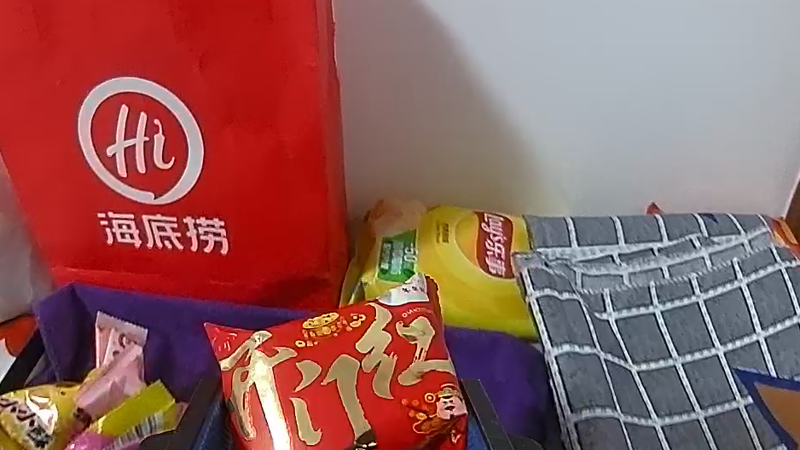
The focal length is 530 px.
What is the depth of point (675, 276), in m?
0.329
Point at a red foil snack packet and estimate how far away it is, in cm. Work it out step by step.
Pixel: (351, 397)
Endpoints: (232, 437), (458, 384)
Span in pixels = √((458 − 232)² + (437 − 384)²) = 232 px
True span ≈ 4.8 cm
Distance = focal length × true span ÷ span in pixels = 530 × 4.8 ÷ 232 = 11.0 cm
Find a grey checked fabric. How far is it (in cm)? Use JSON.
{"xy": [650, 308], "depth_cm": 32.3}
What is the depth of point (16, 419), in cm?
25.2
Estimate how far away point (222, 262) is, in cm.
33.3
